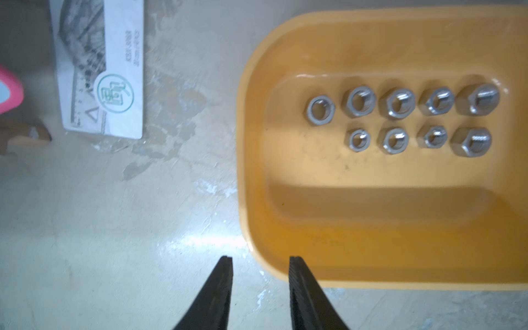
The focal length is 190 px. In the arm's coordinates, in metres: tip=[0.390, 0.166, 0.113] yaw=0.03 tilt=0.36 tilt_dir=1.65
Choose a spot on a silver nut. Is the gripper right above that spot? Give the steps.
Silver nut: pixel (472, 140)
Spot straight below the gripper: (263, 222)
Gap right in the picture: about 0.186 m
Gap up in the picture: about 0.062 m
Picture right, in the arm's axes = (cos(yaw), sin(yaw)) = (cos(0.03), sin(0.03)) = (1.000, 0.030)
Picture up, in the arm's axes = (-sin(yaw), cos(yaw)) = (-0.030, 1.000)
Move = gap right * picture right + gap up * picture up = 0.186 * (1.000, 0.030) + 0.062 * (-0.030, 1.000) = (0.184, 0.068) m
Goal = tip + move = (0.390, 0.166) + (0.184, 0.068) = (0.574, 0.234) m
Distance to move = sqrt(0.184^2 + 0.068^2) = 0.196 m
Lined up (within 0.02 m)? 0.196 >= 0.02, so no
